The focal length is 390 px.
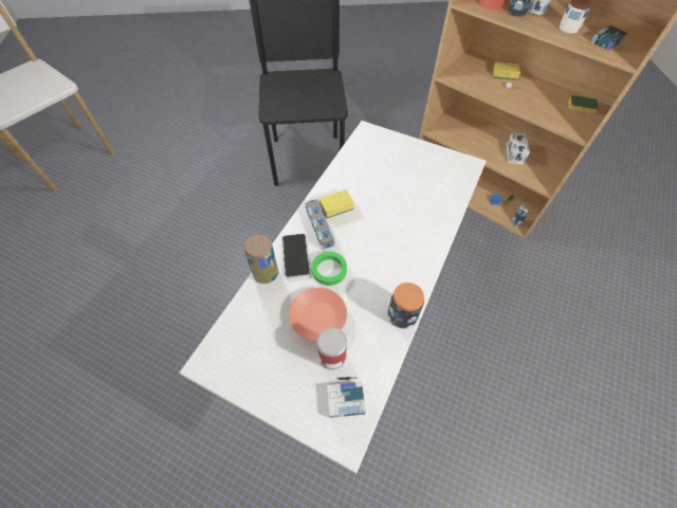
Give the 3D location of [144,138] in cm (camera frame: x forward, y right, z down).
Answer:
(250.5, -123.9, -73.9)

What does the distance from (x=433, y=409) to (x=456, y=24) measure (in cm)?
161.8

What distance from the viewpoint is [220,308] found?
1849mm

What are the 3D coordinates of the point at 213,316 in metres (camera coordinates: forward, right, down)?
(1.825, -0.583, 0.293)

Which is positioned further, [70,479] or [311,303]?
[70,479]

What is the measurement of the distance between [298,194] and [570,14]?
144.6 centimetres

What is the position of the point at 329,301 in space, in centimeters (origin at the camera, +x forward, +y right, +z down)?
(112.6, -2.6, 13.5)

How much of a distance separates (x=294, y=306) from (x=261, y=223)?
3.639 feet

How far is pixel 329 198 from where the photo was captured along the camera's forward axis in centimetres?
130.4

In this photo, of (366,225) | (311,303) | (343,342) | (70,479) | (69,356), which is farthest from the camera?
(69,356)

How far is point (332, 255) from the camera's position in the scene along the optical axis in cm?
119.3

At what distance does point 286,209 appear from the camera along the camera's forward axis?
7.174ft

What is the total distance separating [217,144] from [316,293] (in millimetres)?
1717

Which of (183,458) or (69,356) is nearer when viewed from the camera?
(183,458)

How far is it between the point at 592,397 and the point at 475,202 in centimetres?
109.1

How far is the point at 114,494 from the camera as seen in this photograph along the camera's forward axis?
1.44m

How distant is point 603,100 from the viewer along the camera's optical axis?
1.69 metres

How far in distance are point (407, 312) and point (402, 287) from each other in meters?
0.07

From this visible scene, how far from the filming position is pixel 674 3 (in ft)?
4.46

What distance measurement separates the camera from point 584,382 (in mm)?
1666

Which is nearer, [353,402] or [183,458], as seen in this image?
[353,402]

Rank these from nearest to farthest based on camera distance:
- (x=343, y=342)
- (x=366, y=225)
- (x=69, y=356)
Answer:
(x=343, y=342) → (x=366, y=225) → (x=69, y=356)

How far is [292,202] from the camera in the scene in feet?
7.26
